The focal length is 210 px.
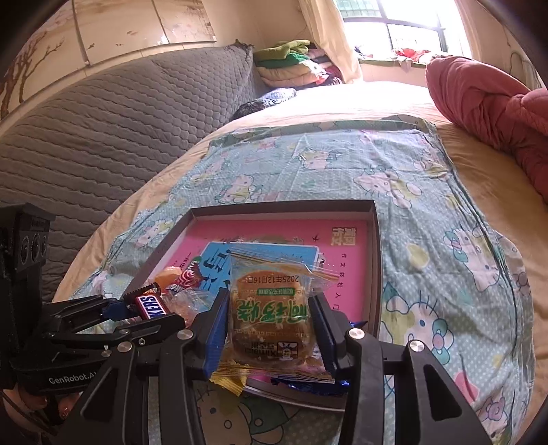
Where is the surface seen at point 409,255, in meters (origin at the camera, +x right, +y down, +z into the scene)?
(0.152, 0.017, 0.197)

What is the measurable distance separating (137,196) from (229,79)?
1.026 m

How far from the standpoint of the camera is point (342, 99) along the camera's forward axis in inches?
30.81

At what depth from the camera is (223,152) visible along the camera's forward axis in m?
0.607

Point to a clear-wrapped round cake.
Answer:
[271,318]

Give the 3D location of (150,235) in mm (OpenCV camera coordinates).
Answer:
(-242, -9, 372)

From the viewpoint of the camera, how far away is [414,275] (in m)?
0.179

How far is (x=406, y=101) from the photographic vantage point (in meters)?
0.618

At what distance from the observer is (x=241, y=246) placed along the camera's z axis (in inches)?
11.14

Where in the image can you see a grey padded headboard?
[103,137]

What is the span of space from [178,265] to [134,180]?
0.557 metres

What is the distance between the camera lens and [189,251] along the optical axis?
0.310 meters

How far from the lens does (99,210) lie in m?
0.518

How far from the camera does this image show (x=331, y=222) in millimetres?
265

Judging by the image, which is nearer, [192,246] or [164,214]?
[192,246]

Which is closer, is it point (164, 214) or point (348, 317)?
point (348, 317)

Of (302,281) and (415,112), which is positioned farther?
(415,112)

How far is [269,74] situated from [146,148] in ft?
4.316

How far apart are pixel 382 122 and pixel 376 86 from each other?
2.738 feet
